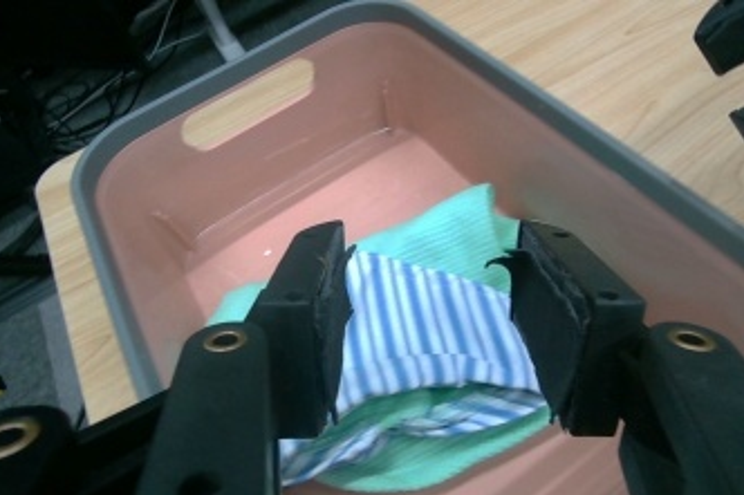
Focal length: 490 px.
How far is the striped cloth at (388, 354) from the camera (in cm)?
22.6
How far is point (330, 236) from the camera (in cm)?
10.3
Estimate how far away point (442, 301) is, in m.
0.226
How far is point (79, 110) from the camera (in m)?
1.554
